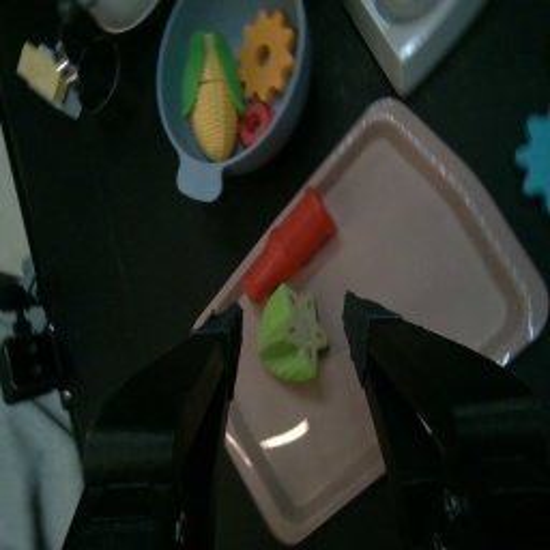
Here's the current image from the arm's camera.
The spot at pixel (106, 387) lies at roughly 0.303 metres from the camera.
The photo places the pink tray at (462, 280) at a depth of 0.212 metres.
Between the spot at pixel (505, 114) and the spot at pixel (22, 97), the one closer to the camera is the spot at pixel (505, 114).
